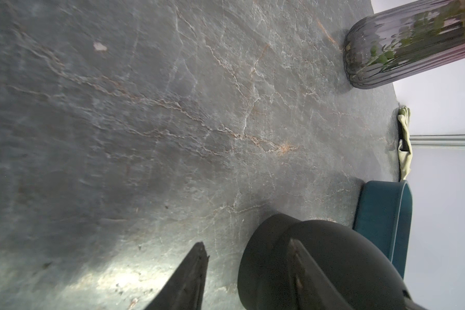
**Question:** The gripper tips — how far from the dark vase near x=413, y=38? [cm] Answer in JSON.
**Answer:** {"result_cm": 32.4}

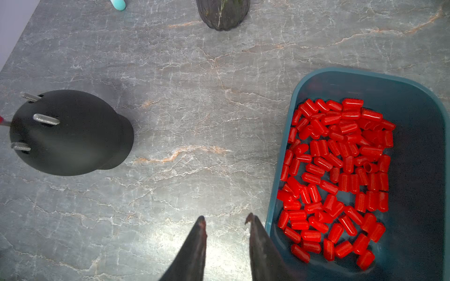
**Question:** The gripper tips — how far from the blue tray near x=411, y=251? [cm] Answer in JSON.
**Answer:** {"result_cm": 22.7}

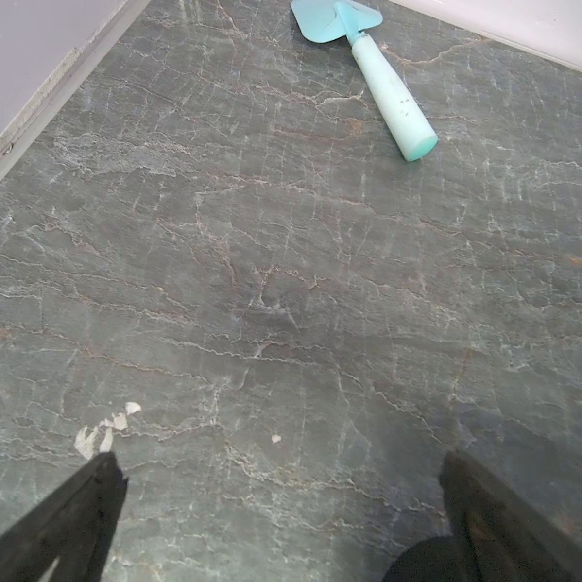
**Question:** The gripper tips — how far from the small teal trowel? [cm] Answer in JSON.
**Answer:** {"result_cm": 32.1}

